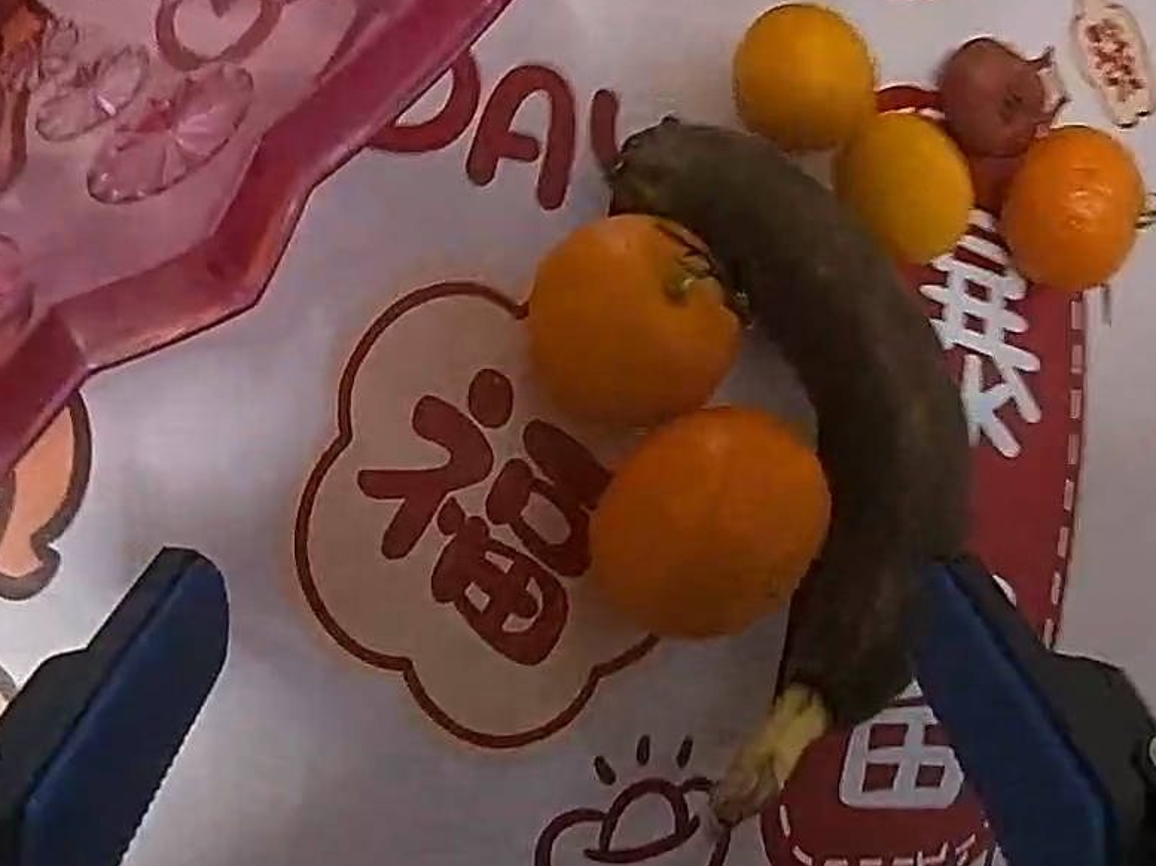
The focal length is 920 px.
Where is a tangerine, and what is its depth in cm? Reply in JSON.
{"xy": [708, 523], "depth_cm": 15.2}
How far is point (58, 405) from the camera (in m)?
0.091
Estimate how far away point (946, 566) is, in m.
0.103
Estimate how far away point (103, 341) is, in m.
0.094
